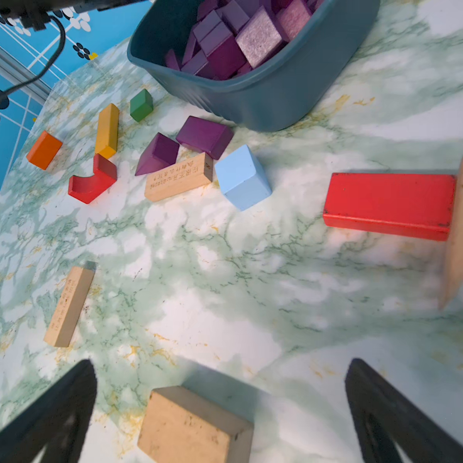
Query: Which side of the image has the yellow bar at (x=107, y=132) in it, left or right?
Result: left
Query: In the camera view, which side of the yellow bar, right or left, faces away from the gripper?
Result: left
